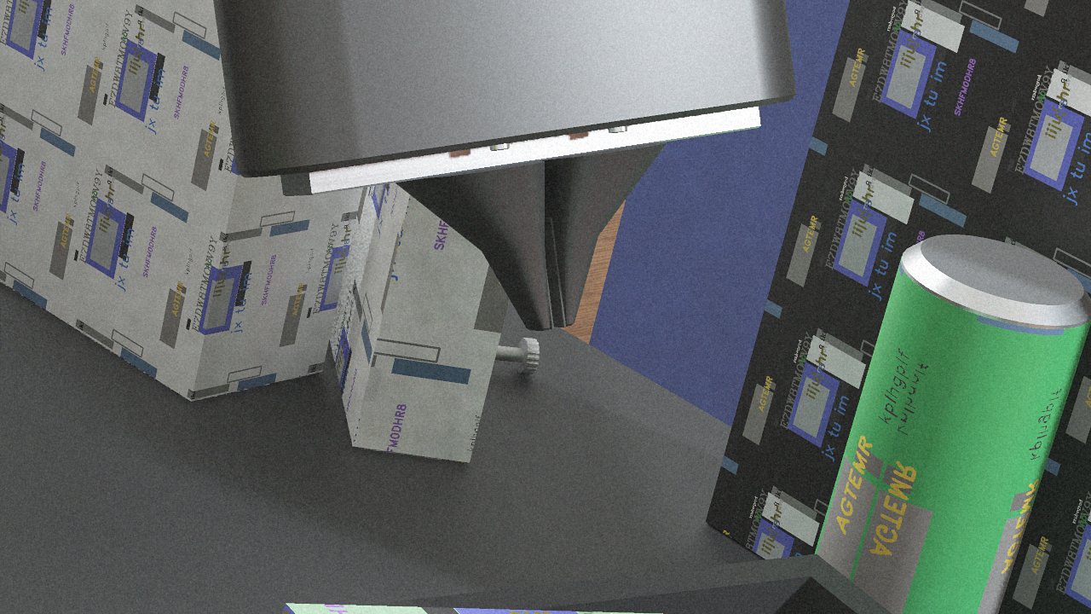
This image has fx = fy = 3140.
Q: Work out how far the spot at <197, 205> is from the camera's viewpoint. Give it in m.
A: 0.948 m
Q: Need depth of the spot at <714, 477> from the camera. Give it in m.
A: 1.002 m
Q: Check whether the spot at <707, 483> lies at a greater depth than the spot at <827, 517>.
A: yes
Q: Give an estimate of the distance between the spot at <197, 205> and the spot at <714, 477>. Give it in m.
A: 0.188 m
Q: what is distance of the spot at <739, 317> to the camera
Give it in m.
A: 2.613 m
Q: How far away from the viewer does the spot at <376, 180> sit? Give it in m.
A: 0.762 m
